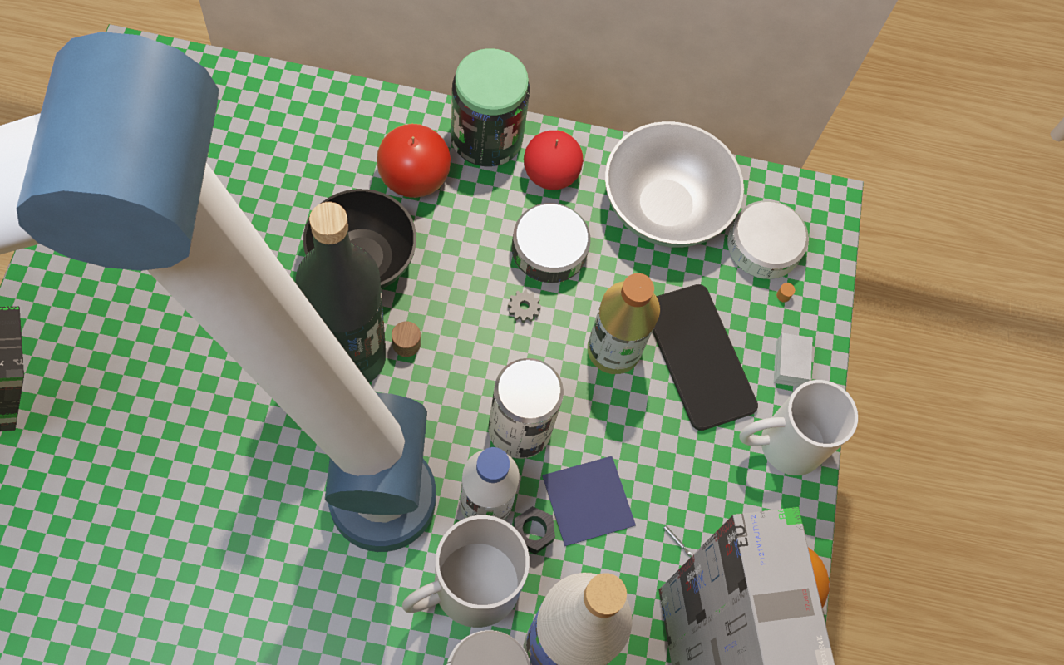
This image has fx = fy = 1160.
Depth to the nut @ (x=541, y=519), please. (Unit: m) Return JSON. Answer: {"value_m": 1.16}
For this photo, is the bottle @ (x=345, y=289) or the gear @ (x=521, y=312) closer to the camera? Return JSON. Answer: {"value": "bottle"}
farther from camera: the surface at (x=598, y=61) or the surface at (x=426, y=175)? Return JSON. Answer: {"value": "surface at (x=598, y=61)"}
